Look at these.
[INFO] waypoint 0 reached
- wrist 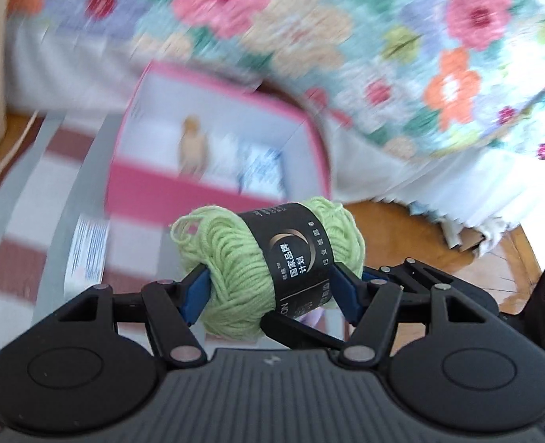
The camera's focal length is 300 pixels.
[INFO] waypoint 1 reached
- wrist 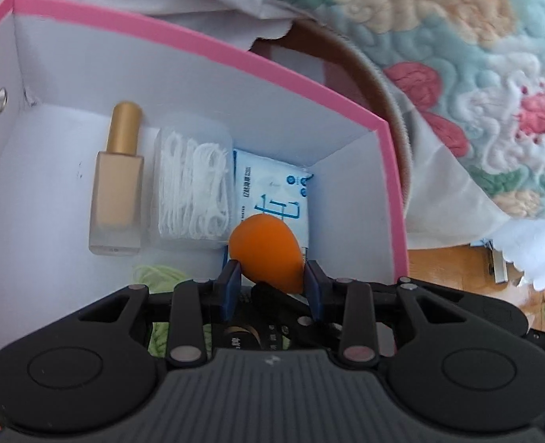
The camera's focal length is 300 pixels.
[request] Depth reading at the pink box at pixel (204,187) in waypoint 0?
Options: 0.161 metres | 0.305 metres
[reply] 0.305 metres
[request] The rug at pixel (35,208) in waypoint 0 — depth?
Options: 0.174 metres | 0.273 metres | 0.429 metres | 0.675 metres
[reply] 0.273 metres
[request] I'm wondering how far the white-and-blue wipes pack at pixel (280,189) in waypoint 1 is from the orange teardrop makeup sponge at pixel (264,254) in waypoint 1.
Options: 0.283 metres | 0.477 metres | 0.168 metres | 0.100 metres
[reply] 0.100 metres
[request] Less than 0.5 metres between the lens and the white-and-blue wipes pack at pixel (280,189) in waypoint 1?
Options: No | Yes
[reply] Yes
